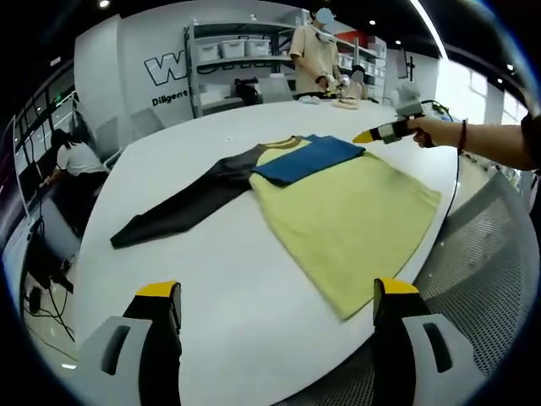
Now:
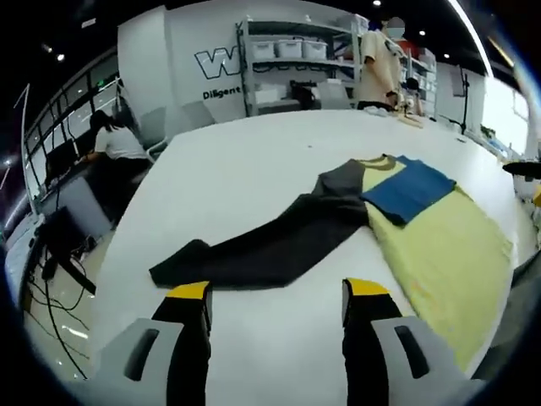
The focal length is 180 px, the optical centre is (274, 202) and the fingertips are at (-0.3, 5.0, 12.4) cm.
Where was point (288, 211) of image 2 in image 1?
[194, 185]
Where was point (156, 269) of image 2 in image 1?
[114, 238]
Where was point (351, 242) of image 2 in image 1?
[237, 201]
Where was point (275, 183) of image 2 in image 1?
[195, 170]
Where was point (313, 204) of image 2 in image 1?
[210, 178]
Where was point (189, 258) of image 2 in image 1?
[134, 225]
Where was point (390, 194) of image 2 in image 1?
[281, 164]
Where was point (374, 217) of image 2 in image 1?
[254, 182]
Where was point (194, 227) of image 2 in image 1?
[139, 209]
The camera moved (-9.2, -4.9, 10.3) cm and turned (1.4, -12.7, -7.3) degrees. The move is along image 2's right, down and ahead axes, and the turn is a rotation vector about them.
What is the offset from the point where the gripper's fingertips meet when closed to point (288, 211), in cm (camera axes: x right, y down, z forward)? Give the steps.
Same point in image 1: (194, 185)
Lens distortion: too large to triangulate
Depth ≈ 23.1 cm
Right of the camera = (x − centre x) × depth ÷ focal length = (288 − 274) × 23.1 ÷ 180 = 1.8 cm
Down from the camera = (y − centre y) × depth ÷ focal length = (211 − 202) × 23.1 ÷ 180 = 1.2 cm
From the fingertips = (right, down, depth) − fingertips = (1.8, 1.2, 23.1) − (-0.3, 5.0, 12.4) = (2.1, -3.8, 10.7) cm
Between the fingers? no
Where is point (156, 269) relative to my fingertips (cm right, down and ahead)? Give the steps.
Same point in image 1: (114, 238)
Lens distortion: too large to triangulate
Depth ≈ 17.8 cm
Right of the camera ≈ -14.7 cm
Down from the camera ≈ 8.3 cm
From the fingertips = (right, down, depth) − fingertips = (-14.7, 8.3, 17.8) − (-0.3, 5.0, 12.4) = (-14.4, 3.3, 5.4) cm
Between the fingers? no
